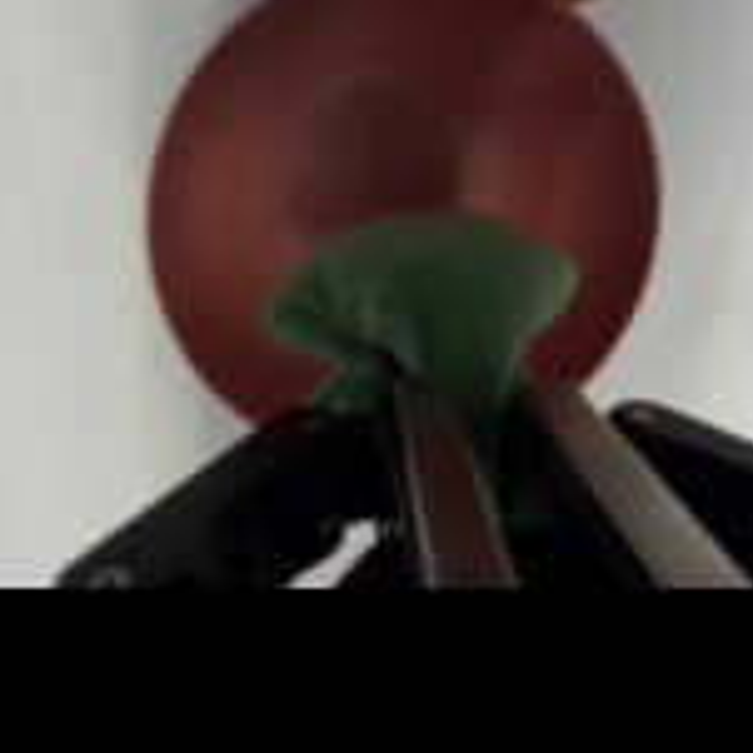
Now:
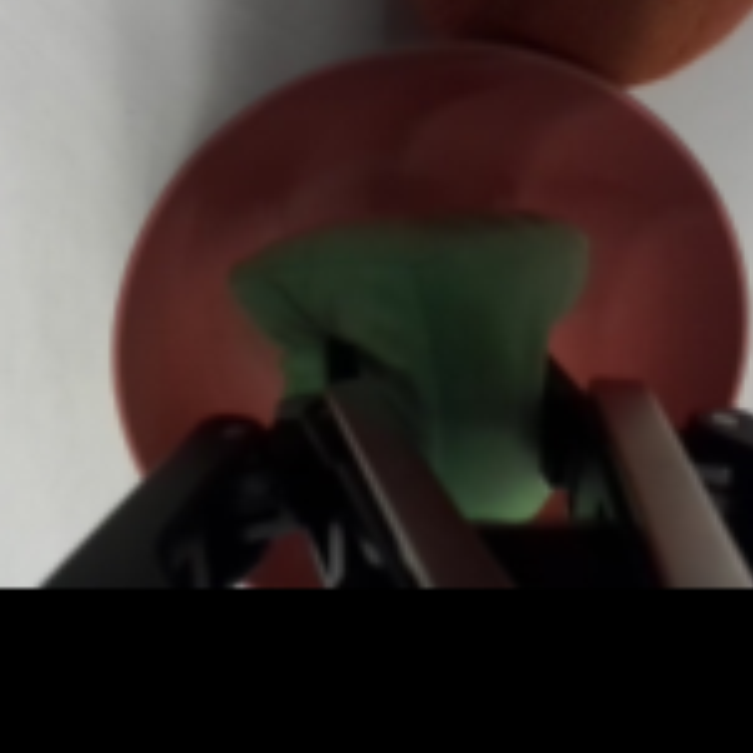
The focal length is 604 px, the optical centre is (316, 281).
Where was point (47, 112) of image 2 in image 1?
[91, 26]
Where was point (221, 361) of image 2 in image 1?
[230, 241]
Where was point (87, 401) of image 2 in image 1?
[110, 286]
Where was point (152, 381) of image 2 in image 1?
[175, 238]
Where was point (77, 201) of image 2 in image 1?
[111, 106]
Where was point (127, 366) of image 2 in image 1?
[157, 217]
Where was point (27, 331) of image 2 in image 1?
[62, 220]
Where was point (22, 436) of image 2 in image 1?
[51, 316]
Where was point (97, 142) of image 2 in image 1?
[131, 54]
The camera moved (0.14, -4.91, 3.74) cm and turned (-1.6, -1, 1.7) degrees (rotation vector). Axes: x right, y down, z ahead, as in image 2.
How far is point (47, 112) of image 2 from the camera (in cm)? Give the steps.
In image 1: (91, 26)
Lens distortion: small
With the camera's turn undone = (91, 26) rotated by (1.6, 1, -1.7) degrees = (93, 14)
Disparity in y = 14 - 112 = -98 px
Pixels from centre = 14 - 281 = -267 px
Depth = (focal length * move down - pixels from centre * move ahead) / disparity = (604 * (-4.91) - (-267) * 3.74) / (-98) = (-2965.64 - (-998.58)) / (-98) = -1967.06 / (-98) = 20.1 cm
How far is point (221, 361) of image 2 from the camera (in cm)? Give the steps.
In image 1: (230, 241)
Lens distortion: small
With the camera's turn undone = (230, 241) rotated by (1.6, 1, -1.7) degrees = (239, 227)
Disparity in y = 227 - 361 = -134 px
Pixels from centre = 227 - 281 = -54 px
Depth = (focal length * move down - pixels from centre * move ahead) / disparity = (604 * (-4.91) - (-54) * 3.74) / (-134) = (-2965.64 - (-201.96)) / (-134) = -2763.68 / (-134) = 20.6 cm
